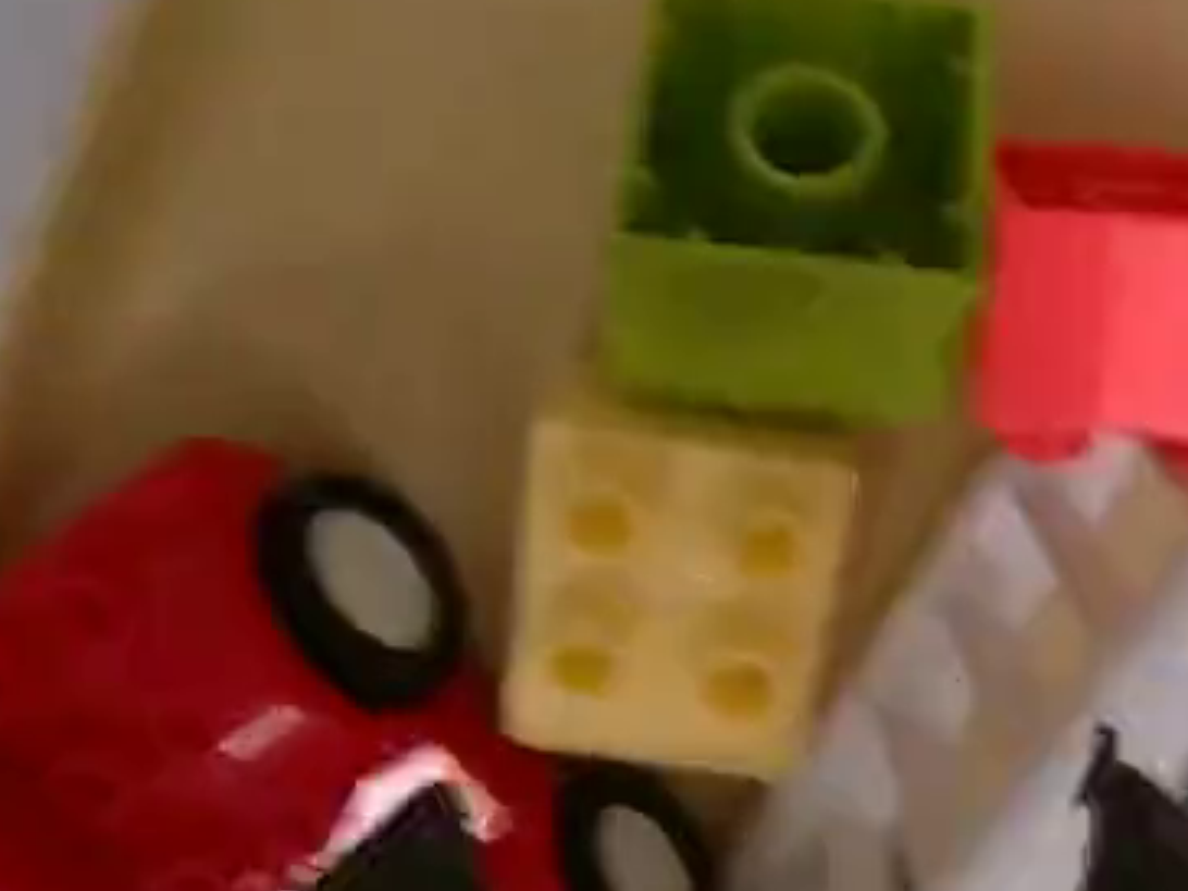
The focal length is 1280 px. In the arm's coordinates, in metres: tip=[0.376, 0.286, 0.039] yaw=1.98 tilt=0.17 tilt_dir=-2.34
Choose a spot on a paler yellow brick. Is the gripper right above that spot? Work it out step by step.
Paler yellow brick: at (683, 582)
Going straight down, the gripper lands at: (804, 616)
Gap right in the picture ≈ -0.012 m
Gap up in the picture ≈ 0.003 m
Picture right, in the arm's axes = (cos(yaw), sin(yaw)) = (cos(1.98), sin(1.98)) = (-0.398, 0.917)
Picture up, in the arm's axes = (-sin(yaw), cos(yaw)) = (-0.917, -0.398)
Move = gap right · picture right + gap up · picture up = -0.012 · (-0.398, 0.917) + 0.003 · (-0.917, -0.398) = (0.002, -0.012) m
Goal = tip + move = (0.376, 0.286) + (0.002, -0.012) = (0.378, 0.274) m
Length of the move = √(0.002² + (-0.012)²) = 0.012 m
Lined up (within 0.02 m)? 0.012 < 0.02, so yes
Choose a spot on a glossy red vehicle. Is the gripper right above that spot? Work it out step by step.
Glossy red vehicle: at (422, 762)
Going straight down, the gripper lands at: (804, 616)
Gap right in the picture ≈ -0.040 m
Gap up in the picture ≈ -0.017 m
Picture right, in the arm's axes = (cos(yaw), sin(yaw)) = (cos(1.98), sin(1.98)) = (-0.398, 0.917)
Picture up, in the arm's axes = (-sin(yaw), cos(yaw)) = (-0.917, -0.398)
Move = gap right · picture right + gap up · picture up = -0.040 · (-0.398, 0.917) + (-0.017) · (-0.917, -0.398) = (0.032, -0.030) m
Goal = tip + move = (0.376, 0.286) + (0.032, -0.030) = (0.408, 0.256) m
Length of the move = √(0.032² + (-0.030)²) = 0.044 m
Lined up (within 0.02 m)? 0.044 ≥ 0.02, so no
